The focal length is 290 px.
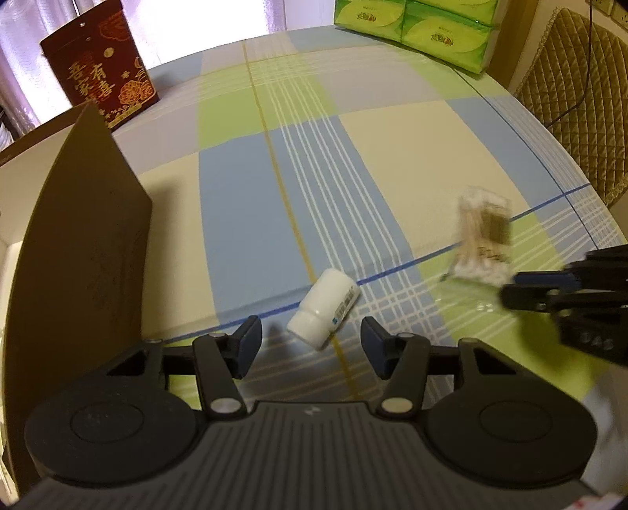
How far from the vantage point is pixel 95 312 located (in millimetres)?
130

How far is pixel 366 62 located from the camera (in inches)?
13.62

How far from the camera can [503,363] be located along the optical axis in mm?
69

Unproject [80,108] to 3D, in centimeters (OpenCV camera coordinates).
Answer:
(-15.8, -9.7, 13.4)

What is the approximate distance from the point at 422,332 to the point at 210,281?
6.00 inches

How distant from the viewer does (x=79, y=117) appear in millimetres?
121

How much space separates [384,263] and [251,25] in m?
1.313

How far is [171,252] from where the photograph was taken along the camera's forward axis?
8.34 inches

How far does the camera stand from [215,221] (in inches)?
8.83

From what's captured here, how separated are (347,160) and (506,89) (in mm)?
871

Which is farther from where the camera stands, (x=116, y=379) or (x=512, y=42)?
(x=512, y=42)

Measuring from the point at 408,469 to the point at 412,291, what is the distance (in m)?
0.164

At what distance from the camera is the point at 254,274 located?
0.666 feet

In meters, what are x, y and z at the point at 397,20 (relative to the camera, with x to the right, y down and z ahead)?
(0.134, -0.361, 0.337)

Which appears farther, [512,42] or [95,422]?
[512,42]

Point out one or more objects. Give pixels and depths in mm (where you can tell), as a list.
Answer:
- quilted chair [580,102]
- worktop [392,156]: 255 mm
- small white bottle [323,309]: 168 mm

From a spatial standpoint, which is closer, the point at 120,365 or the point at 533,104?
the point at 120,365

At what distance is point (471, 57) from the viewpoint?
0.311 metres
